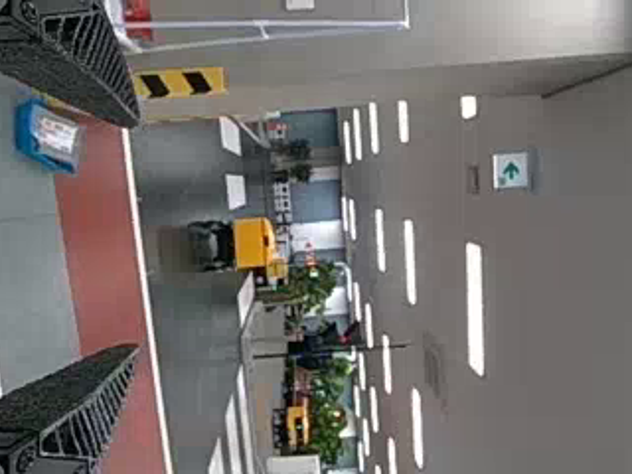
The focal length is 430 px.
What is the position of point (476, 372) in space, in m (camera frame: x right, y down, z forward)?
(1.572, 1.323, 4.198)

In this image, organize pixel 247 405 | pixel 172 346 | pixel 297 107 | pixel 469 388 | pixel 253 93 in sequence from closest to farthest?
pixel 253 93 < pixel 297 107 < pixel 172 346 < pixel 469 388 < pixel 247 405

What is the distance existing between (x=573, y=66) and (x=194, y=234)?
3592 mm

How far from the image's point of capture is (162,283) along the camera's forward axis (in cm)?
341.9

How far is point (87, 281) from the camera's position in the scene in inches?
88.91

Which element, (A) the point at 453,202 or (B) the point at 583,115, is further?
(A) the point at 453,202

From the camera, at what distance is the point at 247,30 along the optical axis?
1819 millimetres

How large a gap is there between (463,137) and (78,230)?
341.9 cm

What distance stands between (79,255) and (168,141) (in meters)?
1.916

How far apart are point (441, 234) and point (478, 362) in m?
1.540

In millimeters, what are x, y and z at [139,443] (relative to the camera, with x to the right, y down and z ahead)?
(-1160, 1355, 2771)

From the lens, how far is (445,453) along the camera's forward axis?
18.085 feet

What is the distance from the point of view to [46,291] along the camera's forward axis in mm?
1805

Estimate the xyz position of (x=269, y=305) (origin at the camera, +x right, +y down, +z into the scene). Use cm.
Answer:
(-96.3, 141.0, 886.1)

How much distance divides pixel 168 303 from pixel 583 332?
2972 mm

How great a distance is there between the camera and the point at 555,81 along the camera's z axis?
2.350 m

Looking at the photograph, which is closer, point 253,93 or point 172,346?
point 253,93

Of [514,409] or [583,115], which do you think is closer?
[583,115]

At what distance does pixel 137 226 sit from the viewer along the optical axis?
294.5 centimetres

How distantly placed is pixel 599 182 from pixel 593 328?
83.0 centimetres

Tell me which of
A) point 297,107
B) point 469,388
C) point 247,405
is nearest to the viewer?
point 297,107

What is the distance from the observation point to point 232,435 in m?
5.304

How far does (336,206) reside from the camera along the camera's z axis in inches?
562.30
